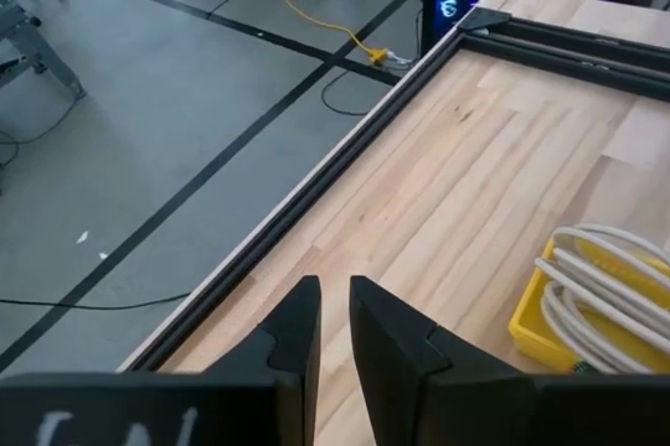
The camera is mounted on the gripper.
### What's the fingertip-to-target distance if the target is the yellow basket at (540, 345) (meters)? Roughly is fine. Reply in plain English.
Straight-line range from the fingertips to the yellow basket at (540, 345): 0.29 metres.

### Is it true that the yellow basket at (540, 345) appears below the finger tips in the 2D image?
Yes.

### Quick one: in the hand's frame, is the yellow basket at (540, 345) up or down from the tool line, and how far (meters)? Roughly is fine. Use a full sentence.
The gripper's vertical error to the yellow basket at (540, 345), expressed in its own frame, is 0.15 metres down.

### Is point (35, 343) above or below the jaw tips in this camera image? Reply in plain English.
In the camera image, point (35, 343) is below the jaw tips.

